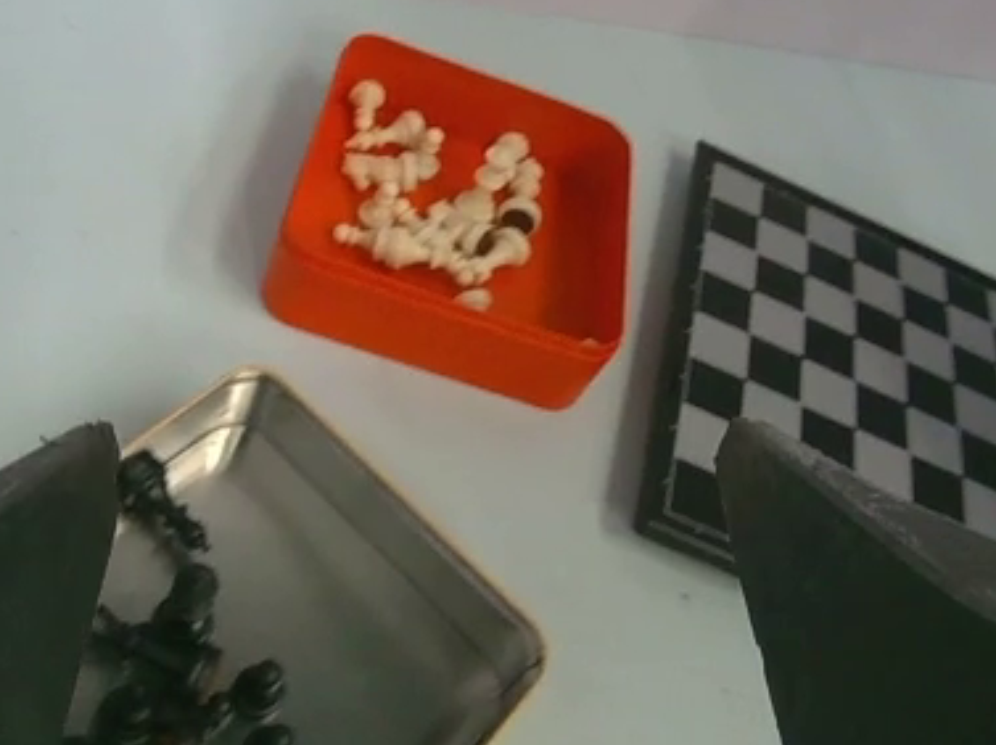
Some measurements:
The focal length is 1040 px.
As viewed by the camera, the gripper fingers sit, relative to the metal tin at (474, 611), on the left.
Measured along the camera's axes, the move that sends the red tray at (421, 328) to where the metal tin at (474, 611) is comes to 23 millimeters to the right, 118 millimeters down and 77 millimeters back.
